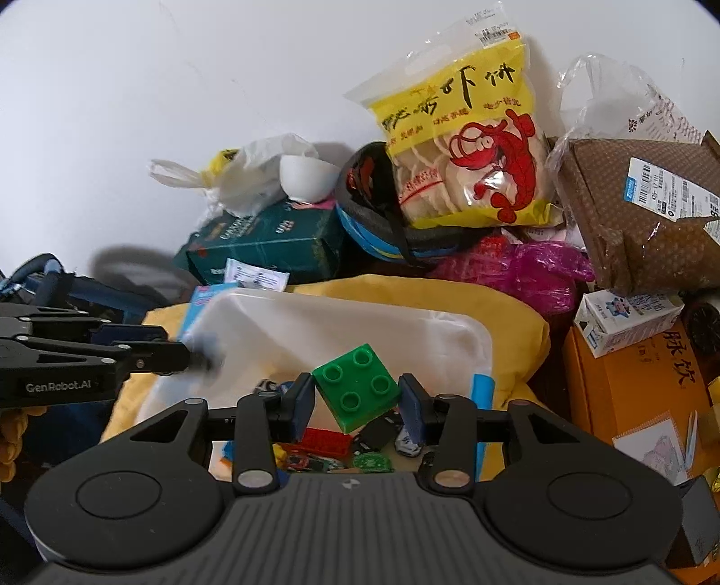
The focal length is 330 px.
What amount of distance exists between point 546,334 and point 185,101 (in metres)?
0.717

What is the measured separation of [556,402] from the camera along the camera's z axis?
327mm

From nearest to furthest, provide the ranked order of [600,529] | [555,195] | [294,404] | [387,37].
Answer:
[600,529]
[294,404]
[555,195]
[387,37]

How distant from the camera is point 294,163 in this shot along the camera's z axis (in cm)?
47.7

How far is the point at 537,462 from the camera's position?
0.187 feet

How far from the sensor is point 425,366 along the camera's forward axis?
30.9 cm

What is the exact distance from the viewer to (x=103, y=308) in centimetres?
83.5

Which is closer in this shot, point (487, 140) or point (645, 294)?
point (645, 294)

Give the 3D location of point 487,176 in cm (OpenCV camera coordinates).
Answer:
(15.0, -14.6, 34.8)

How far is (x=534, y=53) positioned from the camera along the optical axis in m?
0.314

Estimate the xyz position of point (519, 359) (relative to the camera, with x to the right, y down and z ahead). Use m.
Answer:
(0.153, 0.053, 0.288)

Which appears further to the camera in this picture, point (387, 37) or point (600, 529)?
point (387, 37)

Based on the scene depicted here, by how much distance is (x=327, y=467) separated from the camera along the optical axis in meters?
0.314

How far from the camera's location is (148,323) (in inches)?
19.62

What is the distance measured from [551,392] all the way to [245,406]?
14.40 inches

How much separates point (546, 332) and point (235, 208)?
51.1 cm

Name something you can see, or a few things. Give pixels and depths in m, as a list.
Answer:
- bin [315, 324]: 0.322 m
- orange box [630, 387]: 0.218 m
- green four-stud brick [358, 387]: 0.132 m

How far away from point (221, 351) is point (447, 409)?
30.2cm
